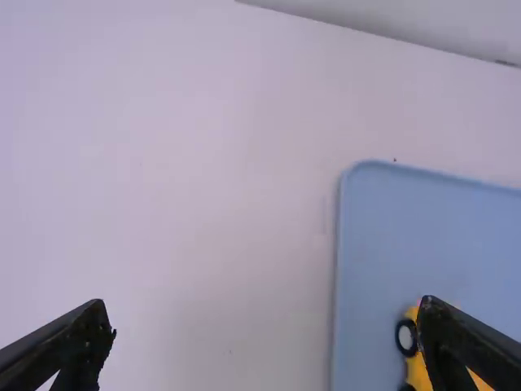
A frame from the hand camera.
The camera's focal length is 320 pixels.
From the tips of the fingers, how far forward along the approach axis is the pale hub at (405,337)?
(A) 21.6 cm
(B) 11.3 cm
(B) 11.3 cm
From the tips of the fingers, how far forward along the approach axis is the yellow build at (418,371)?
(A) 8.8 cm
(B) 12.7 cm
(A) 8.8 cm
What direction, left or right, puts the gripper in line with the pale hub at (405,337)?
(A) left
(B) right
(B) right
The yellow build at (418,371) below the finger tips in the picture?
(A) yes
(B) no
(A) yes
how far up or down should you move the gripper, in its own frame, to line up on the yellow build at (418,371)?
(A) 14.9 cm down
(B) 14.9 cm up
(A) 14.9 cm down
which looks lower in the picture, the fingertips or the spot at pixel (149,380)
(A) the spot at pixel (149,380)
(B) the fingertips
(A) the spot at pixel (149,380)
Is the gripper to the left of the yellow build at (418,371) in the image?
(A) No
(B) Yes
(B) Yes
